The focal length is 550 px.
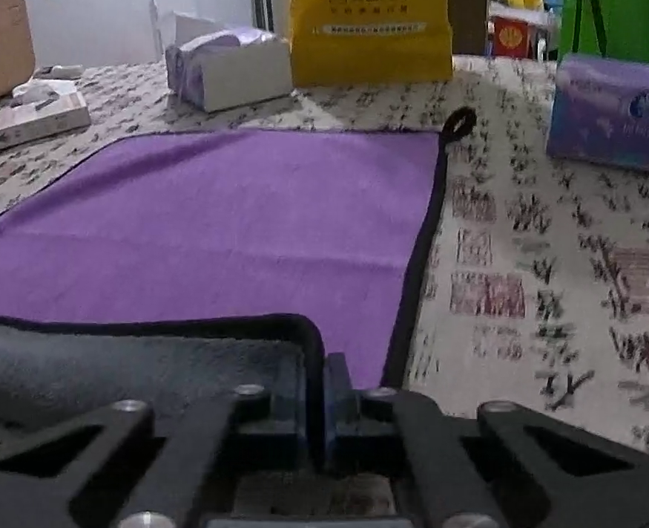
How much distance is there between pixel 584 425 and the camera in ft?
0.56

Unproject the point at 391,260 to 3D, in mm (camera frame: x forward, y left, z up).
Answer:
(264, -32, 2)

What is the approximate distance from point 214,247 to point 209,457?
21.9 centimetres

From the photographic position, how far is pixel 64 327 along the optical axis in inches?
8.63

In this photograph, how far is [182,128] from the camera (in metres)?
0.47

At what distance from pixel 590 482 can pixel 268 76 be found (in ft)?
1.69

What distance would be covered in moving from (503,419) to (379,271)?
176 mm

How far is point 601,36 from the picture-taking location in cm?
45.9

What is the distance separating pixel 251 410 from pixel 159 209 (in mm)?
252

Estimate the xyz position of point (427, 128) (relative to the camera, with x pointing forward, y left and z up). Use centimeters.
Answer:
(43.8, -8.5, 11.1)

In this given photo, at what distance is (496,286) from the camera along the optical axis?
0.809 feet

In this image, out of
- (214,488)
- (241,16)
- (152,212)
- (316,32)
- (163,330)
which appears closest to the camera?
(214,488)

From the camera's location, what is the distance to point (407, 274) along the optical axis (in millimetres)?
253

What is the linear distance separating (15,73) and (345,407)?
0.83 metres

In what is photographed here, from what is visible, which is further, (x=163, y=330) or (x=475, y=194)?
(x=475, y=194)

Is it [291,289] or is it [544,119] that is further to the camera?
[544,119]

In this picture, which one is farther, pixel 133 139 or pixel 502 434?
pixel 133 139

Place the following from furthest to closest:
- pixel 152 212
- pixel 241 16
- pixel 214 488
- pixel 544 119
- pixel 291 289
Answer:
pixel 241 16, pixel 544 119, pixel 152 212, pixel 291 289, pixel 214 488

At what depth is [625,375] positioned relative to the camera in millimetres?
189

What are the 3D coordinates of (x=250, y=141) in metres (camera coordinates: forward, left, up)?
(0.413, 0.057, 0.094)

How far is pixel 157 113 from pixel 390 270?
1.221 feet

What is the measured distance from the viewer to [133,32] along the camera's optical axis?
2.77 meters

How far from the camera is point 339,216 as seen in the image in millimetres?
305
